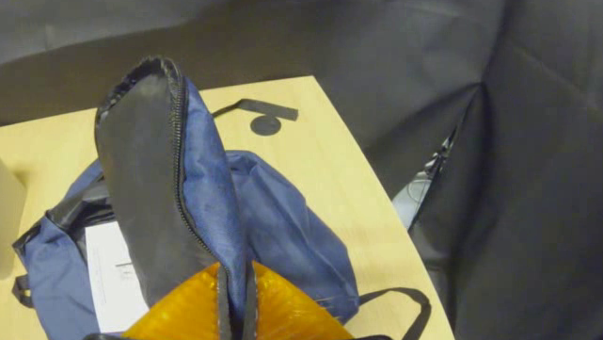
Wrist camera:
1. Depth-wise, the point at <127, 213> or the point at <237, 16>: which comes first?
the point at <127, 213>
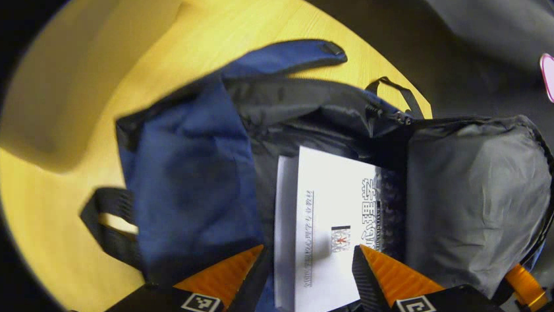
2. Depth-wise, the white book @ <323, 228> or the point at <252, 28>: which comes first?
the white book @ <323, 228>
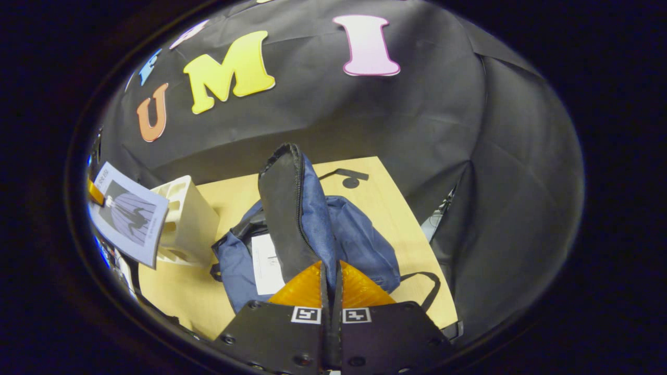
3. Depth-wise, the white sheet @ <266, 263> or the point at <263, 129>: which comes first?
the white sheet @ <266, 263>
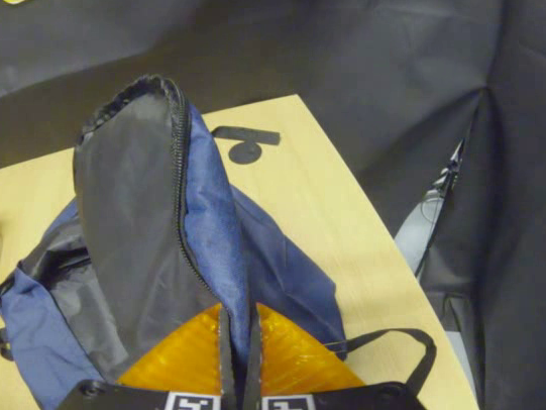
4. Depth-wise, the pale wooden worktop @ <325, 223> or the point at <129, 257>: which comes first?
the point at <129, 257>
